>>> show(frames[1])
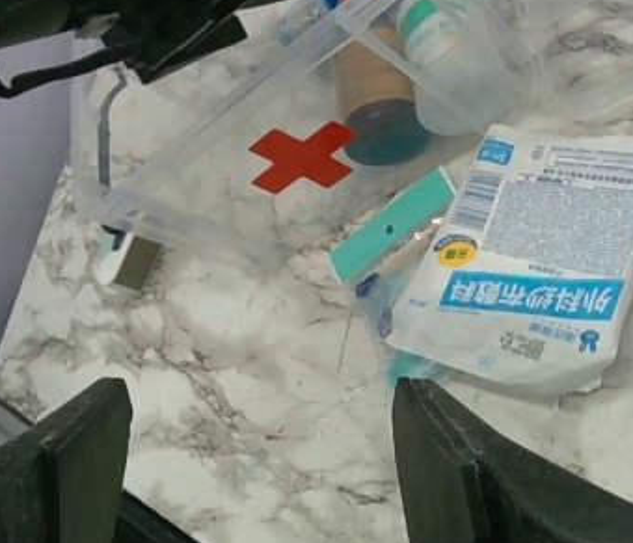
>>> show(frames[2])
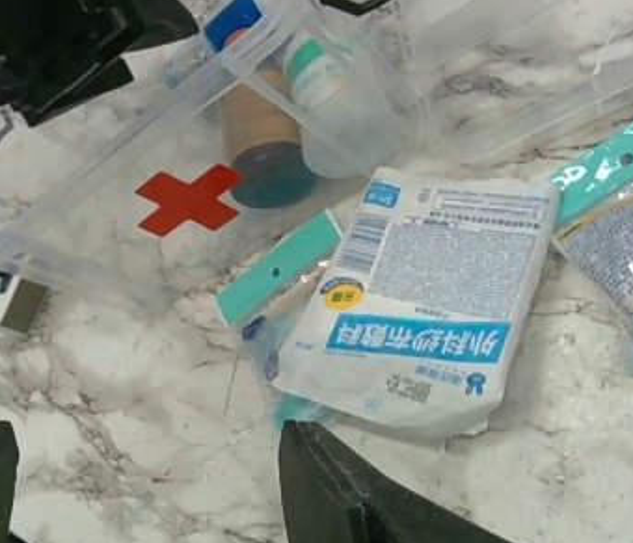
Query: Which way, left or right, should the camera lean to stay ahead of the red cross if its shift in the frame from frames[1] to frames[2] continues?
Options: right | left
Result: left
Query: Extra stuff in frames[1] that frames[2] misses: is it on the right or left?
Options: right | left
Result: left
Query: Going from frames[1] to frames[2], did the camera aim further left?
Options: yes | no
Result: no
